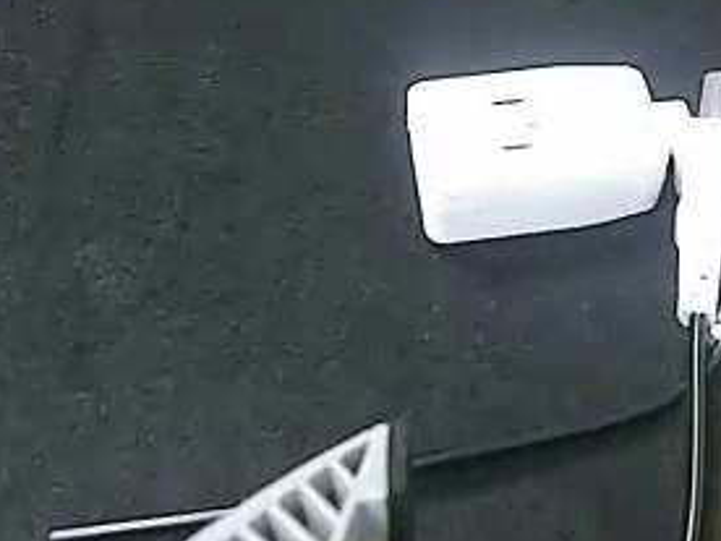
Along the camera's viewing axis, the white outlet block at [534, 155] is 22.6 cm out.
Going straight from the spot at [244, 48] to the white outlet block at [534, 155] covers 8.1 cm.
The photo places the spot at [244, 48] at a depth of 27.3 cm.
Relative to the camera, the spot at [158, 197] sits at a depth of 25.3 cm.
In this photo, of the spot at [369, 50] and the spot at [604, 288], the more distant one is the spot at [369, 50].
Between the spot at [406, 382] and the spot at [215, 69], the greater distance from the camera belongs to the spot at [215, 69].
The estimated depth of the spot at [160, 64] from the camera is 27.3 cm.
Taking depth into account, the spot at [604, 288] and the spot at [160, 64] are 11.4 cm apart.
